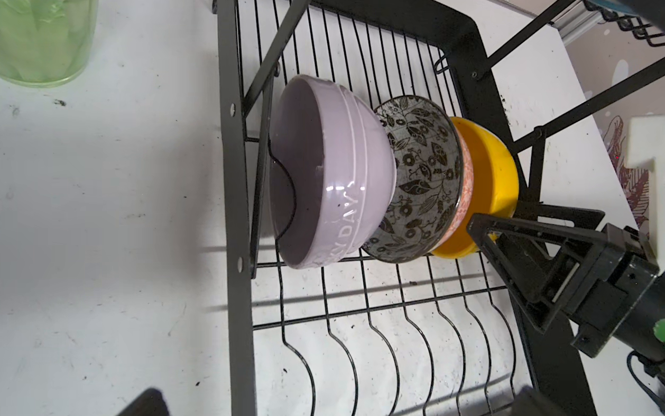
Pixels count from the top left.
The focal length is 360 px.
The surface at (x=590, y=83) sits 71cm from the camera.
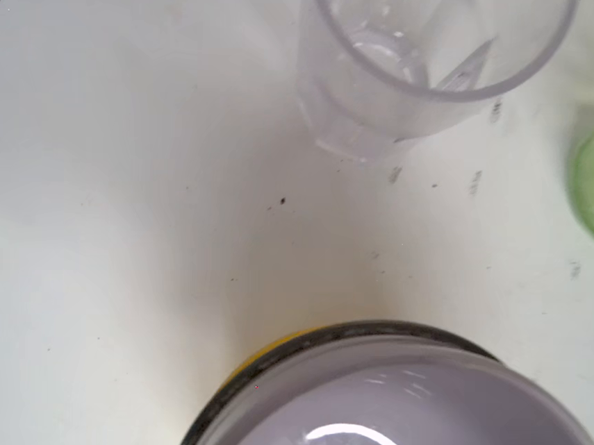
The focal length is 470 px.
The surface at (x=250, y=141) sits 23cm from the camera.
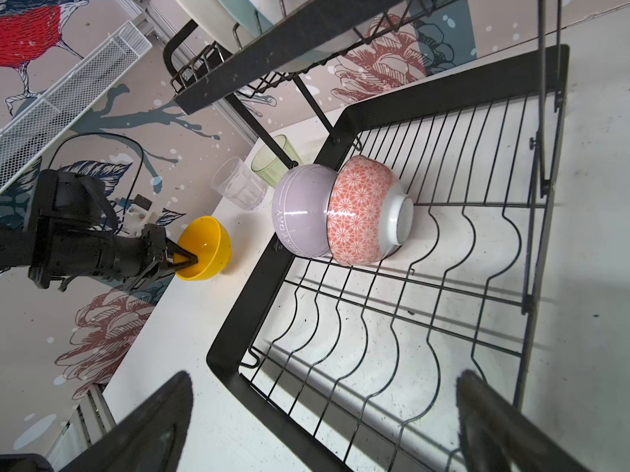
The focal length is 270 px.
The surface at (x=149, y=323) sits 61cm from the camera.
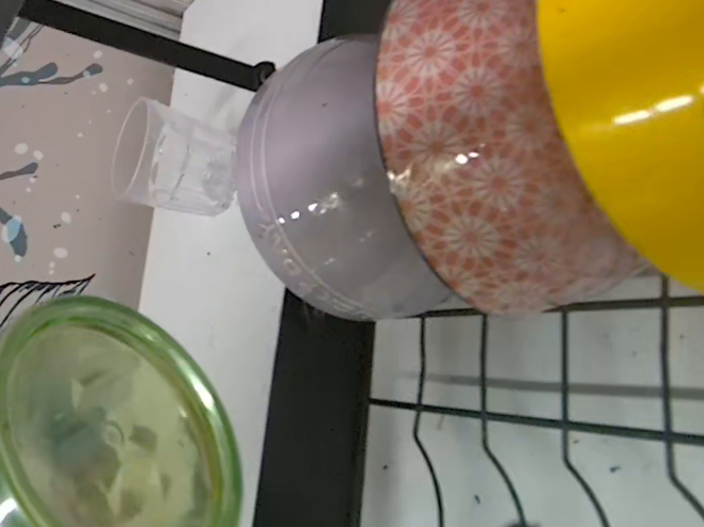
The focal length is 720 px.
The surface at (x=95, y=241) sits 78cm from the camera.
